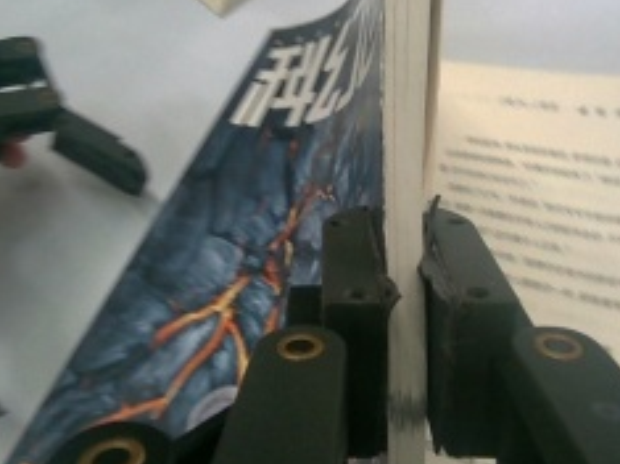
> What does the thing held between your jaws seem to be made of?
It seems to be made of paper.
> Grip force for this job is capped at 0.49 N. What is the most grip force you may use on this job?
The grip force may be at most 0.49 N.
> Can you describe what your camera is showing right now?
Dark gripper jaws are closed around an upright stack of pages, seen edge-on, above a pale surface. To the left is a dark blue cover with glowing orange cracks and large white lettering, and to the right is a cream page with blurry lines of print. Part of another dark jointed gripper is visible at the left edge.
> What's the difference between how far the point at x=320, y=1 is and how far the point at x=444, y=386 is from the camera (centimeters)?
19.9 cm.
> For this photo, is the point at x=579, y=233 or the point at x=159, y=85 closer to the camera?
The point at x=579, y=233.
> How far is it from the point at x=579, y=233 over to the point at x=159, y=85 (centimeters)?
21.2 cm.
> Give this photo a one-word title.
Bookhandling
